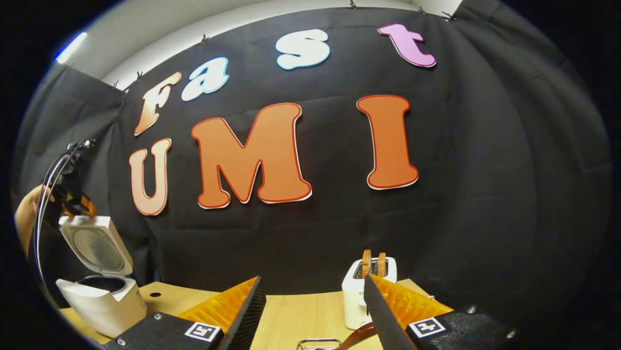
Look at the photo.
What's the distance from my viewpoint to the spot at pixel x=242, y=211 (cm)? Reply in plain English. Close to 59.3 centimeters.
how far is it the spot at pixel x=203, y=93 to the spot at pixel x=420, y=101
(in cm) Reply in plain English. My estimate is 78.7 centimeters.
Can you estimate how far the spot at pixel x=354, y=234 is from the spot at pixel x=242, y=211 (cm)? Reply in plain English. ~35.2 centimeters
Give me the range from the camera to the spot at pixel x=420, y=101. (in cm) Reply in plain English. 57.7 centimeters from the camera.
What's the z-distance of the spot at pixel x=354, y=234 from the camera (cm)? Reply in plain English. It's 57.4 centimeters away.
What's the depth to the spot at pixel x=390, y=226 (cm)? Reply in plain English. 56.6 centimeters from the camera.
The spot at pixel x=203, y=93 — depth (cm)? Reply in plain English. Roughly 64.9 centimeters.
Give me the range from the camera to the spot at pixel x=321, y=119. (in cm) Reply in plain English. 59.7 centimeters.
